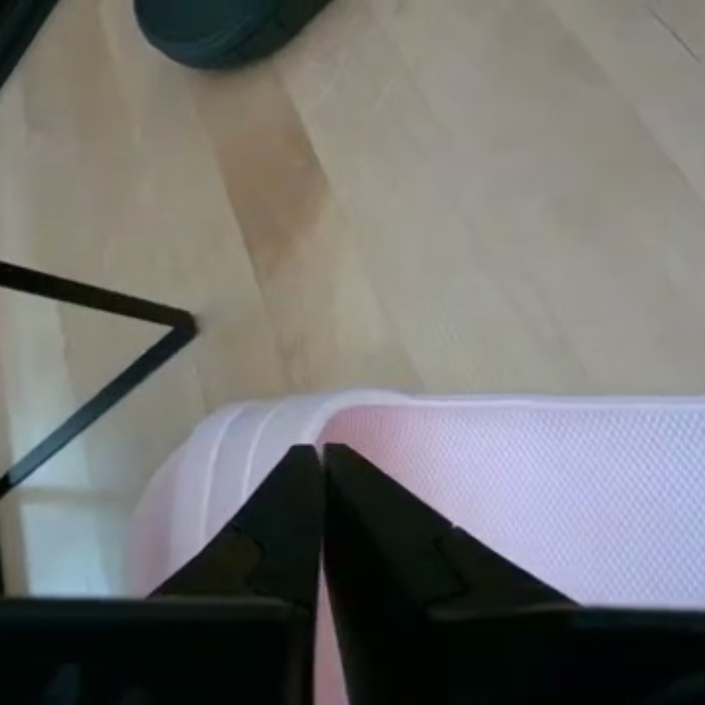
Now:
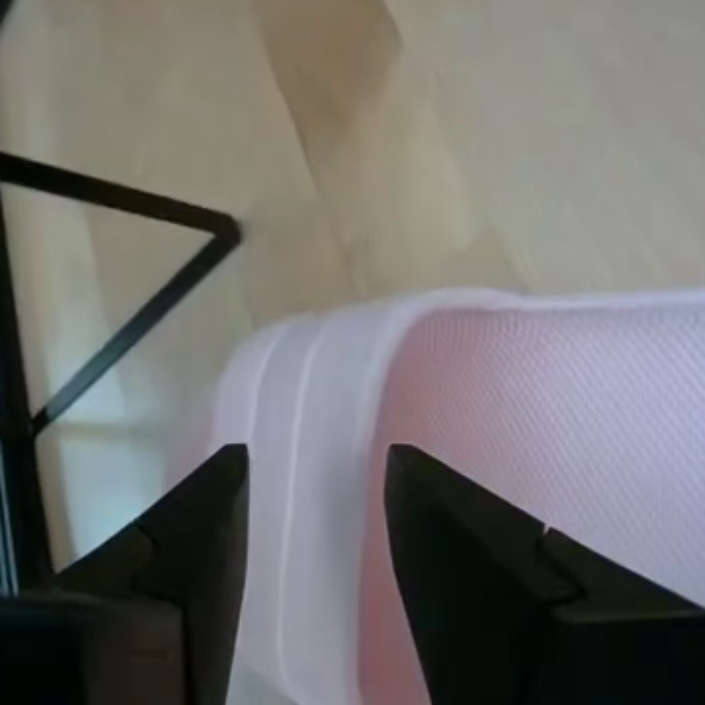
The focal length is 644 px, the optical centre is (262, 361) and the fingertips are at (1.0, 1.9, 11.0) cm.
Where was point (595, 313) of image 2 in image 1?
[466, 410]
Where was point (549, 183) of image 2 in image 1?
[438, 310]
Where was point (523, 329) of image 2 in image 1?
[416, 420]
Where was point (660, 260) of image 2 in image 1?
[514, 374]
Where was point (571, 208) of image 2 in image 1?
[454, 331]
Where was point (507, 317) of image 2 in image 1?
[405, 411]
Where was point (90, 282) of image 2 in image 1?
[57, 362]
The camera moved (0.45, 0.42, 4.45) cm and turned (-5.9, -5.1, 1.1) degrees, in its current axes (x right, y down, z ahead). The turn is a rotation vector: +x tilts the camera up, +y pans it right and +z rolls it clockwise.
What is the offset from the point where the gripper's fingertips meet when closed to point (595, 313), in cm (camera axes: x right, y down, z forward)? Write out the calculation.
In image 1: (466, 410)
Lens distortion: small
Corrected for the turn = (466, 410) rotated by (5.9, 5.1, -1.1) degrees = (531, 339)
Disparity in x = 531 - 595 = -64 px
Pixels from centre = 531 - 262 = 269 px
Depth = (focal length · move right - pixels from centre · move ahead) / disparity = (644 · 0.45 - 269 · 4.45) / (-64) = (289.8 - 1197.05) / (-64) = -907.25 / (-64) = 14.2 cm
Right of the camera = (x - centre x) · depth / focal length = (595 - 262) · 14.2 / 644 = 7.3 cm
Down from the camera = (y - centre y) · depth / focal length = (313 - 361) · 14.2 / 644 = -1.1 cm
From the fingertips = (right, down, depth) - fingertips = (7.3, -1.1, 14.2) - (1.0, 1.9, 11.0) = (6.3, -3.0, 3.2) cm
Between the fingers? no
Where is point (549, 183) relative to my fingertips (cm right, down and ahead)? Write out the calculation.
In image 1: (438, 310)
Lens distortion: small
Corrected for the turn = (438, 310) rotated by (5.9, 5.1, -1.1) degrees = (503, 236)
Disparity in y = 236 - 183 = 53 px
Pixels from centre = 236 - 361 = -125 px
Depth = (focal length · move down - pixels from centre · move ahead) / disparity = (644 · 0.42 - (-125) · 4.45) / 53 = (270.48 - (-556.25)) / 53 = 826.73 / 53 = 15.6 cm
Right of the camera = (x - centre x) · depth / focal length = (549 - 262) · 15.6 / 644 = 7.0 cm
Down from the camera = (y - centre y) · depth / focal length = (183 - 361) · 15.6 / 644 = -4.3 cm
From the fingertips = (right, down, depth) - fingertips = (7.0, -4.3, 15.6) - (1.0, 1.9, 11.0) = (6.0, -6.2, 4.6) cm
Between the fingers? no
